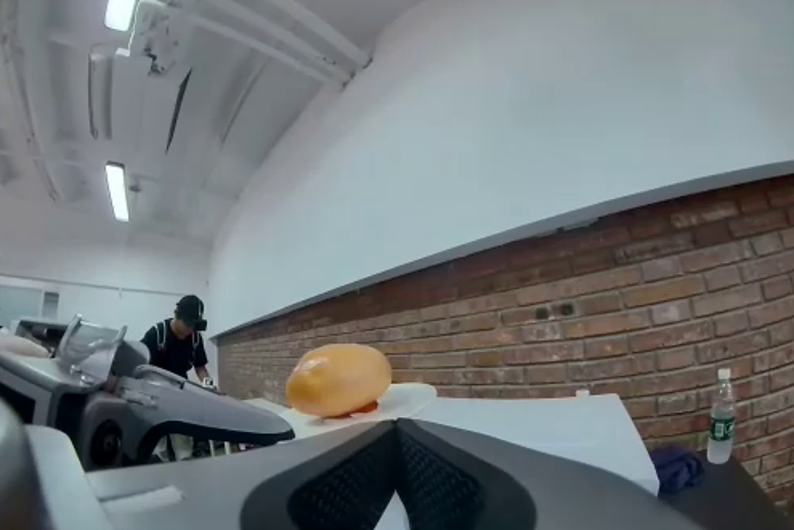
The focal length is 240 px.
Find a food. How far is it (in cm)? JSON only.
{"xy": [339, 378], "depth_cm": 18.2}
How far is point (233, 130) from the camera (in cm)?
167.6
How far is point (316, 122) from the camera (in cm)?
139.9
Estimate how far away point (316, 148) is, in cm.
133.4
